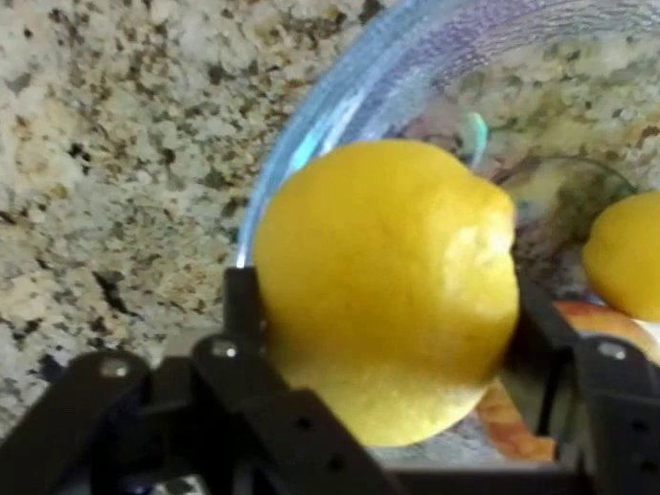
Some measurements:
### From this vantage point, how far off is the spot at (521, 258)? No need to be exact. Spell it out.
Thirty-six centimetres.

### From this vantage point, how far off is the spot at (280, 118)? No need to be exact. Spell it out.
Thirty-four centimetres.

### From this vantage point, how far off is the spot at (474, 450)? No need to be exact. Spell it out.
Thirty-nine centimetres.

